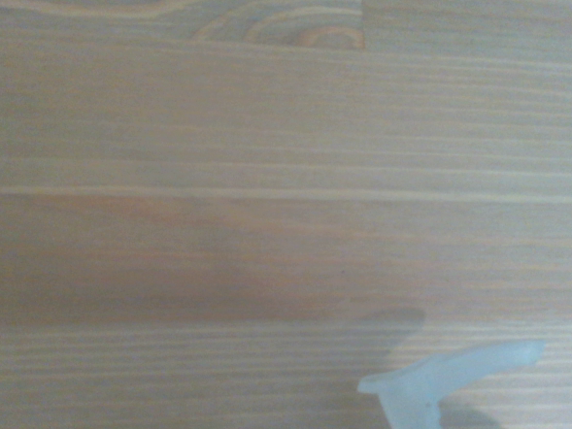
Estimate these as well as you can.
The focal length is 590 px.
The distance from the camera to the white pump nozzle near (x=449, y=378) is 16.0 centimeters.
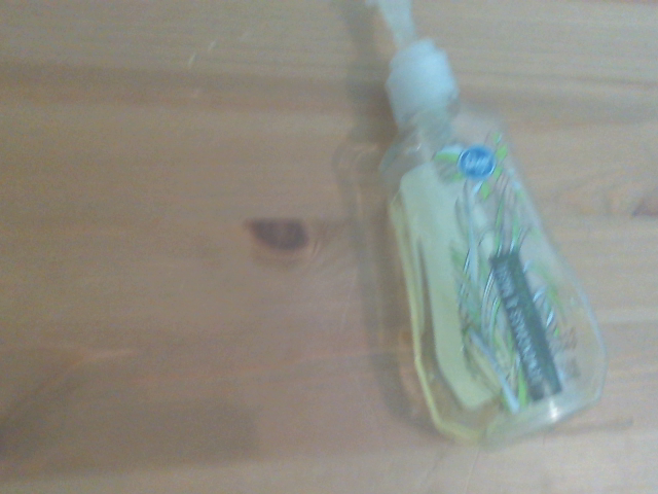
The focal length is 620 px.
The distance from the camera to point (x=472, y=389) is 23.0 centimeters.
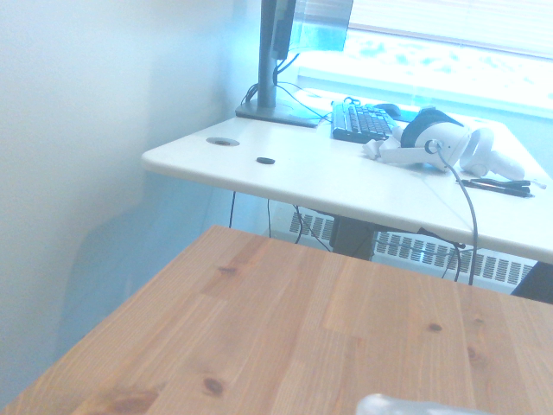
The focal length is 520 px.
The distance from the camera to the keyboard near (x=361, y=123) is 130.4 centimeters.
